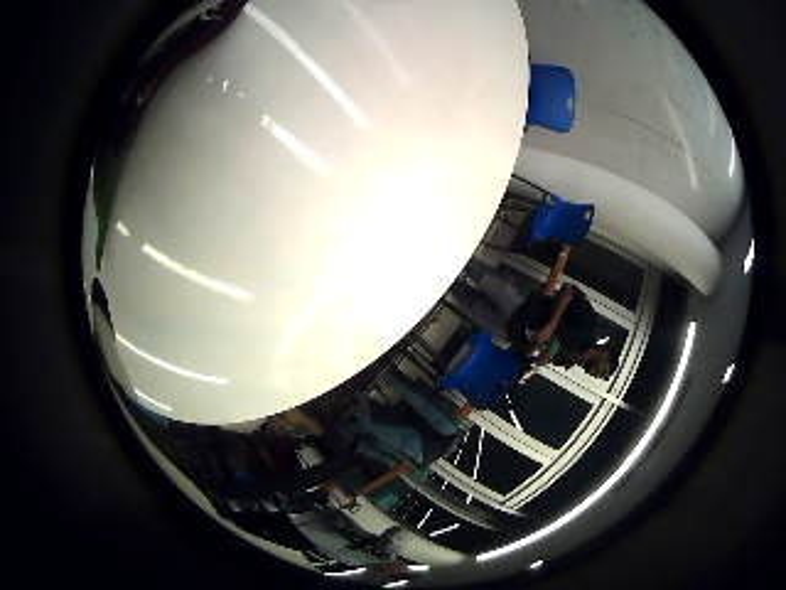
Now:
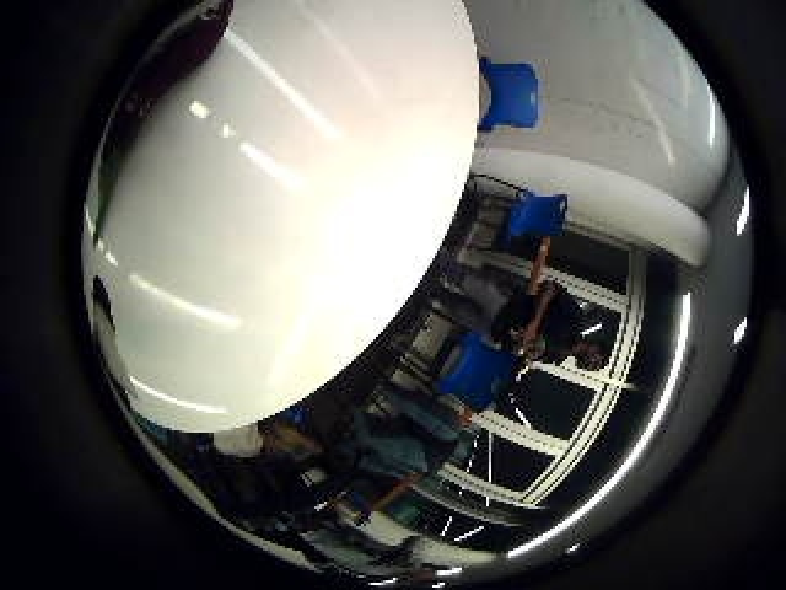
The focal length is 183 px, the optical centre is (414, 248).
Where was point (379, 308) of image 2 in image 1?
[415, 304]
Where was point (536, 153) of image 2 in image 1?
[566, 158]
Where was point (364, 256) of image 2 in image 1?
[412, 253]
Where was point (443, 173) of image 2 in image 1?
[490, 173]
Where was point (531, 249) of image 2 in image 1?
[550, 254]
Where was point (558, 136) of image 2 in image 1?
[589, 143]
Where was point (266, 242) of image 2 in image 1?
[321, 234]
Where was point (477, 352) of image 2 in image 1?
[487, 350]
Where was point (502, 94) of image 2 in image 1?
[539, 95]
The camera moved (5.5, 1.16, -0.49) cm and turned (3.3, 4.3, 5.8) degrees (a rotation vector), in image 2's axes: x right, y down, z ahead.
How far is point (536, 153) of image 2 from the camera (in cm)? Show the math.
In image 1: (566, 158)
Lens distortion: too large to triangulate
Depth ≈ 140.8 cm
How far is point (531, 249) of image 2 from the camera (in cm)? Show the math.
In image 1: (550, 254)
Lens distortion: too large to triangulate
Depth ≈ 234.6 cm
